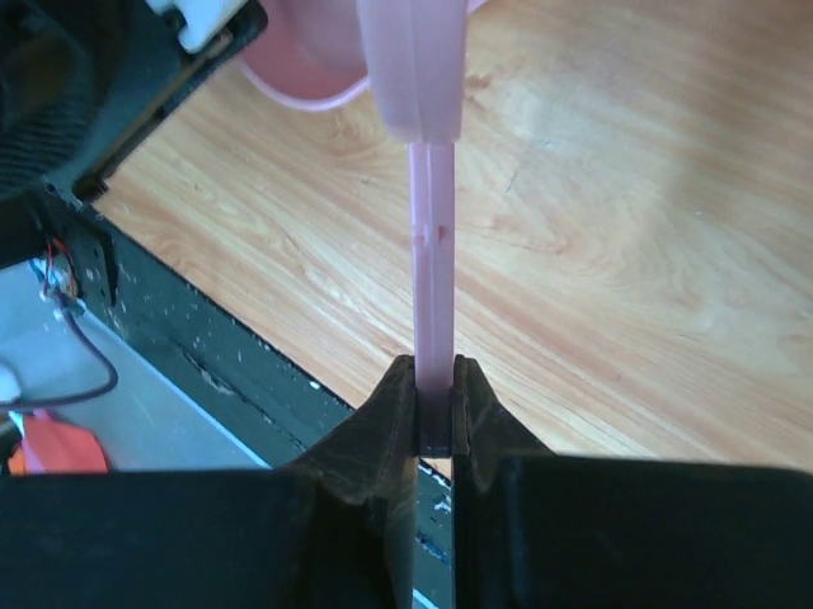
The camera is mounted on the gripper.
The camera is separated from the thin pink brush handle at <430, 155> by 10.4 cm.
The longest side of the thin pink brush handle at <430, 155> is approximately 6.6 cm.
